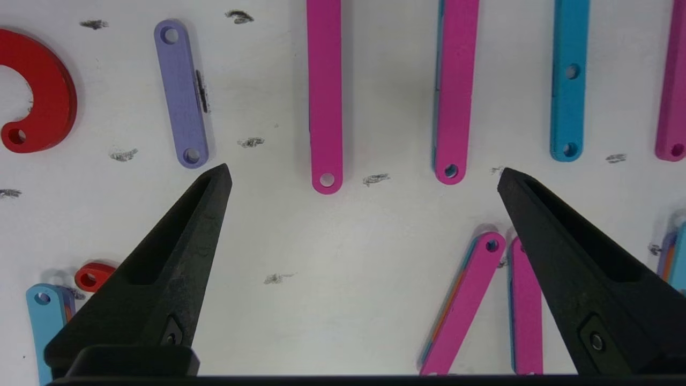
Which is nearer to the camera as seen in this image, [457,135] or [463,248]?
[457,135]

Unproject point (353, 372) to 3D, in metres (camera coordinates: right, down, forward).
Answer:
(0.011, 0.142, 0.269)

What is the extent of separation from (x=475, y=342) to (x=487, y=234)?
0.094m

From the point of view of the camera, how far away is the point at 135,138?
220 mm

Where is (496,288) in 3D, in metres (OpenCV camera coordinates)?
(0.118, 0.074, 0.260)

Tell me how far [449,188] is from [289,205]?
112mm

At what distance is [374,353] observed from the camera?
0.266 m

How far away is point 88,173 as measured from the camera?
0.223m

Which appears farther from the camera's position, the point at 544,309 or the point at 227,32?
the point at 544,309

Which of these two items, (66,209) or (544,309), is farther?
(544,309)

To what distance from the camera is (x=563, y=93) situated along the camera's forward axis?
0.224 meters

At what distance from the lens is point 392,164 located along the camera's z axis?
9.23 inches

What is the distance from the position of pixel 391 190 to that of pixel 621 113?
0.167 meters

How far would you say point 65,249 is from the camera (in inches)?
9.18

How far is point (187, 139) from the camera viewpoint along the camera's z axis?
0.215 metres

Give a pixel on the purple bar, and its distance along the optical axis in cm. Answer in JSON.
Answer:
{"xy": [181, 93], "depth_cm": 20.9}

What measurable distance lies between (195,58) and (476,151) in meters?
0.192

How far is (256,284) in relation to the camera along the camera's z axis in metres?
0.247
